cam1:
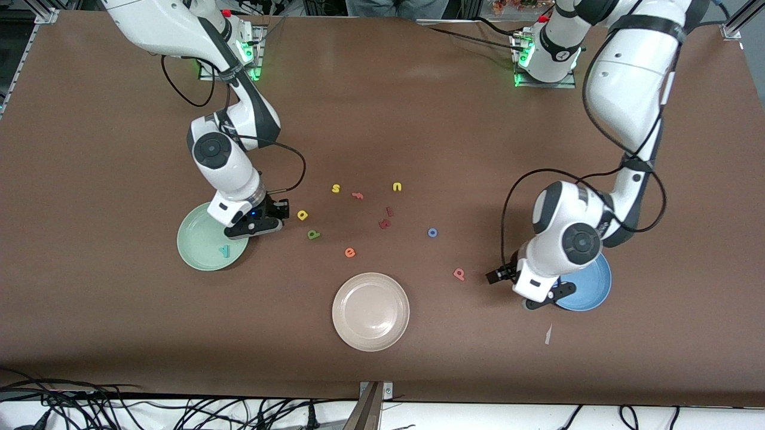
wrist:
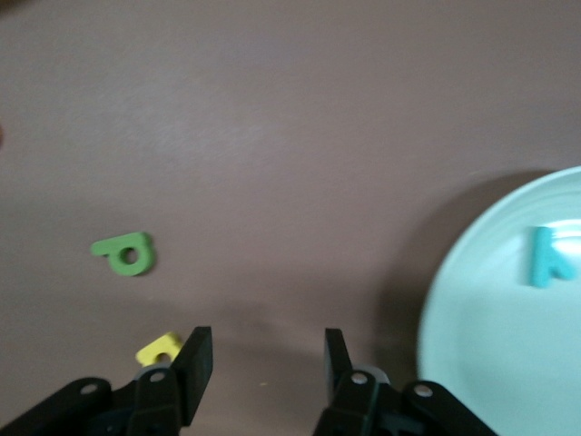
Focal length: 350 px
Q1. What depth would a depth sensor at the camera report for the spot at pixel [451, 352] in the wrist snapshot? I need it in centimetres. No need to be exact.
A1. 20 centimeters.

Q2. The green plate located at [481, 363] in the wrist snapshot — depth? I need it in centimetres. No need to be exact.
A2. 20 centimeters.

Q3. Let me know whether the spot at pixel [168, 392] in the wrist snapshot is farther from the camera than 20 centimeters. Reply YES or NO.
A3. NO.

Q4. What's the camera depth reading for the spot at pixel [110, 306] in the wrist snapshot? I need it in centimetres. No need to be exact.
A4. 21 centimeters.

